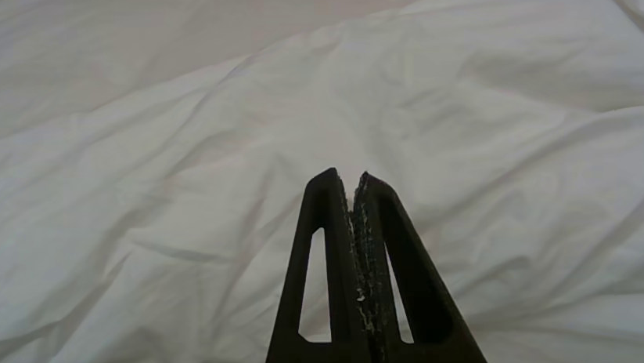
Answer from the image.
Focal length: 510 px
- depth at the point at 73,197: 406 mm
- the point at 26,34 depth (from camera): 654 mm
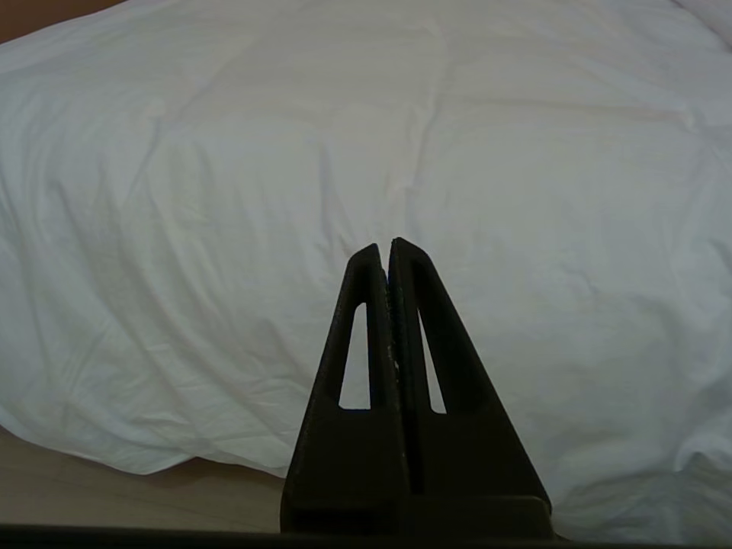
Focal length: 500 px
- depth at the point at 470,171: 508 mm
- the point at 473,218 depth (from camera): 479 mm
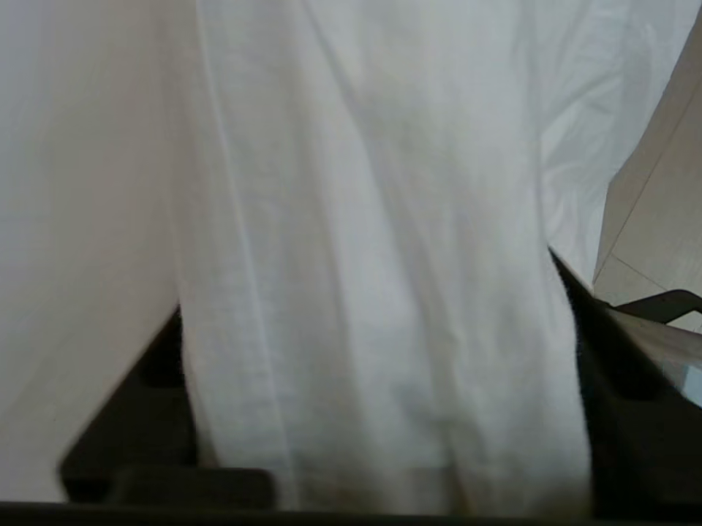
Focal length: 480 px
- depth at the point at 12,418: 130 mm
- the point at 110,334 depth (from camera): 139 mm
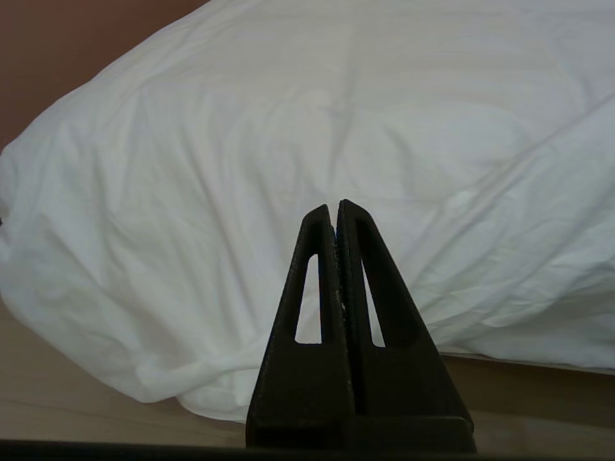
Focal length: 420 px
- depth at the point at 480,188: 351 mm
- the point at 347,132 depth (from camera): 487 mm
